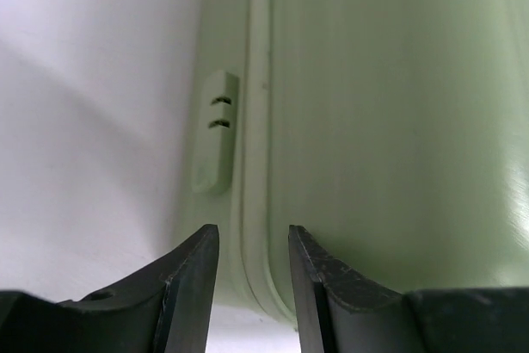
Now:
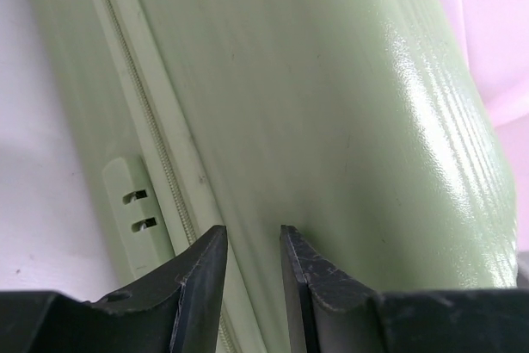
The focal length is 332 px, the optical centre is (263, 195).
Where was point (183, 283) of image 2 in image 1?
on the gripper
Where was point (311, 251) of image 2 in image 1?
on the gripper
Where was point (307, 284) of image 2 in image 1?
on the gripper
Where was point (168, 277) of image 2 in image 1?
on the gripper
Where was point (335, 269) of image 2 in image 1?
on the gripper
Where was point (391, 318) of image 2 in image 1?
on the gripper
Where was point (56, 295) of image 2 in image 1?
on the gripper
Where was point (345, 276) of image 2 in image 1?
on the gripper
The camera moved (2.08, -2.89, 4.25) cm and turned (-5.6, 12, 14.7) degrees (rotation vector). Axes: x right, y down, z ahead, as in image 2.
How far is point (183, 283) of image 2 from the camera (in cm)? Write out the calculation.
In image 1: it moves with the camera, so can't triangulate
Depth by eye: about 8.1 cm
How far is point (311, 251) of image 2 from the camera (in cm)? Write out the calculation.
In image 1: it moves with the camera, so can't triangulate
Depth by eye: about 10.5 cm
